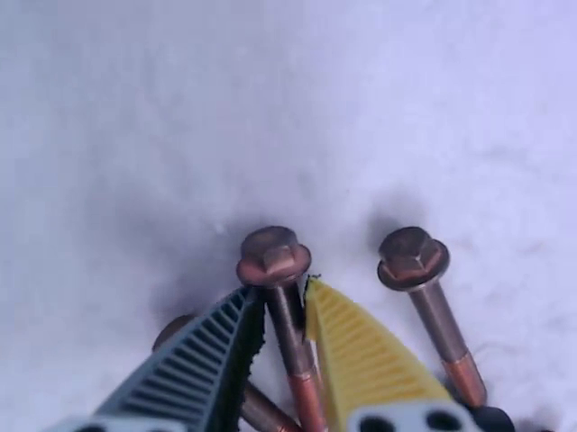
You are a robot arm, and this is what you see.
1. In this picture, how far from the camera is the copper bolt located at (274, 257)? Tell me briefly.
Roughly 4.3 in from the viewpoint.
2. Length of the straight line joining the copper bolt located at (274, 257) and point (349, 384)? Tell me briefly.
Around 1.5 in.
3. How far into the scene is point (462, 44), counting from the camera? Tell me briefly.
Approximately 4.5 in.
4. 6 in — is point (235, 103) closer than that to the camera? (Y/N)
Y
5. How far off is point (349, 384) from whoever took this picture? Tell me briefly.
Maybe 3.5 in.
